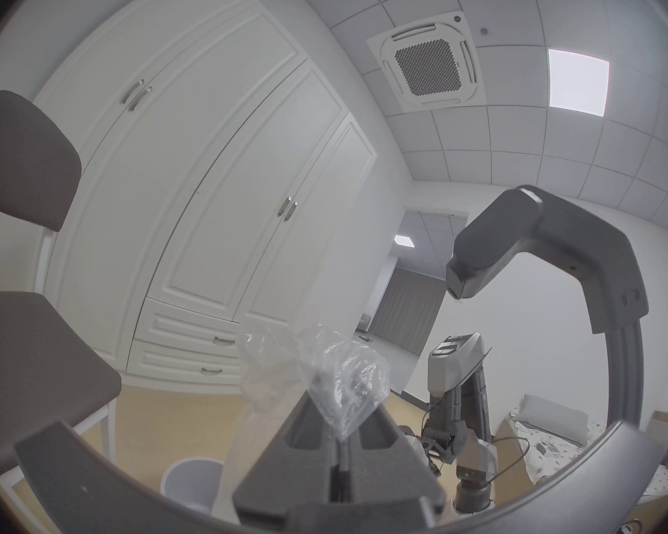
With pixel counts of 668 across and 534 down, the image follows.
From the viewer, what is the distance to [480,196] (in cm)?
224.2

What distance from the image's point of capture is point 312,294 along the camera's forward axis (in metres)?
1.98

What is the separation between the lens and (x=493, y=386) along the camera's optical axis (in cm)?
150.6

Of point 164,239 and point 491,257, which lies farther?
point 164,239

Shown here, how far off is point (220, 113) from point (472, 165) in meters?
2.73

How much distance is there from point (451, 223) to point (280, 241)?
3.68m

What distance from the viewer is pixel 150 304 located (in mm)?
612

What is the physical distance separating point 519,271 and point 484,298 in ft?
1.65

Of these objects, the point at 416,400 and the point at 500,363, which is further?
the point at 416,400

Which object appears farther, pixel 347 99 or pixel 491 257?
pixel 347 99

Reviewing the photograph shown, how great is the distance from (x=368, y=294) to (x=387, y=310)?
4.38 metres

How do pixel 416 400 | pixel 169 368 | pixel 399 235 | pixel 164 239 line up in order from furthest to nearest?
pixel 399 235 > pixel 416 400 > pixel 169 368 > pixel 164 239

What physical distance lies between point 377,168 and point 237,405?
253.1 cm

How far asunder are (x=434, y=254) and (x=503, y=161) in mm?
3566

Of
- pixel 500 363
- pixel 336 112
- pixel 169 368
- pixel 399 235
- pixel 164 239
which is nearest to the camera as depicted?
pixel 164 239

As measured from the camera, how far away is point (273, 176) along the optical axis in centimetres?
86.5

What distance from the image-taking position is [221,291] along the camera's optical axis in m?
0.83

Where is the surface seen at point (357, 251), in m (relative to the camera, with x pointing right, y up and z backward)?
(0.273, 0.178, -2.351)

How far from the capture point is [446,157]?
2218mm

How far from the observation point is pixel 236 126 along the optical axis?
0.68 metres

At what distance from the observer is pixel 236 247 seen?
0.83m

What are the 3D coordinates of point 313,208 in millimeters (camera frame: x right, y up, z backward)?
(-110, 316, -1081)

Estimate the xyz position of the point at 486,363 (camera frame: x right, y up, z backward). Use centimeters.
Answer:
(153.7, -98.3, -163.6)
